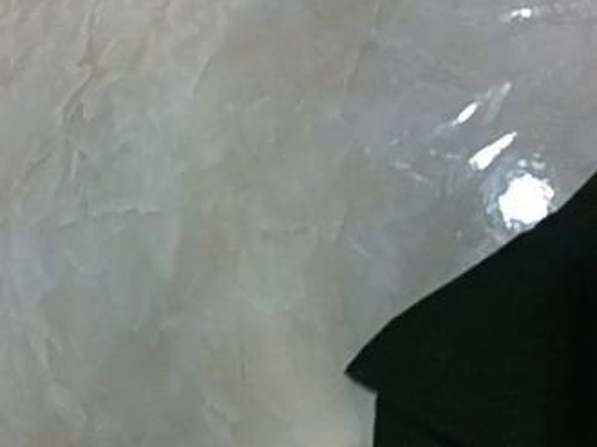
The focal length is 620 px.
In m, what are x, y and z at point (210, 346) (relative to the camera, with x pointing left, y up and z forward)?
(0.031, -0.043, 0.213)

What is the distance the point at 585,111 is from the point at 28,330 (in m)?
0.237

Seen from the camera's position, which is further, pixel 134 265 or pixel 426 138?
pixel 134 265

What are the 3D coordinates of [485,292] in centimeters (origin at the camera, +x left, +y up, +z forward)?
(-5.4, -1.9, 17.2)

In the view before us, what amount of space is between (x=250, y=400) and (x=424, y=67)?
4.87 inches

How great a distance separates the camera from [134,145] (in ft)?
0.764

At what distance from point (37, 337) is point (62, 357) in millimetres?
18

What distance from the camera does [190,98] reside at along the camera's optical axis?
0.223 metres

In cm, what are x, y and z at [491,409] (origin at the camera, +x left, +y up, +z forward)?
(-5.6, -5.3, 16.6)

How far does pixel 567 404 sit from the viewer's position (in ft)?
0.505

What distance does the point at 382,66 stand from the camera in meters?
0.192

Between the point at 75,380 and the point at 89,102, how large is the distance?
118mm

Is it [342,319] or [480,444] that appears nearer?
[480,444]

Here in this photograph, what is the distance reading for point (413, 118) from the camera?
0.612ft

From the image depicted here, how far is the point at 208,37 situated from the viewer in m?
0.221

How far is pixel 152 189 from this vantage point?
0.747 ft

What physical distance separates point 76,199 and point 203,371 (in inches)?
3.60

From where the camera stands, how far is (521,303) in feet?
0.542

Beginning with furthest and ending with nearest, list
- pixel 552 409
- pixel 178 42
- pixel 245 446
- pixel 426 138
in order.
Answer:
1. pixel 178 42
2. pixel 245 446
3. pixel 426 138
4. pixel 552 409

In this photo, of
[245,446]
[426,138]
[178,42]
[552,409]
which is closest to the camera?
[552,409]

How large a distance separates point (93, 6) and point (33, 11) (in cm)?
4.2

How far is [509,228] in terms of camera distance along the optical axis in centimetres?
17.2

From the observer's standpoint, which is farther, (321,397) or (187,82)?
(187,82)
